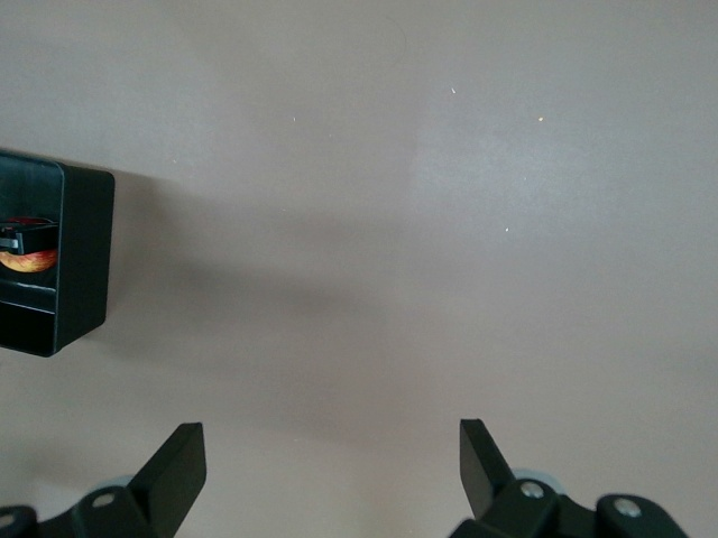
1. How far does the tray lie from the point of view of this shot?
about 54.8 cm
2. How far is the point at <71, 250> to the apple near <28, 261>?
about 8.5 cm
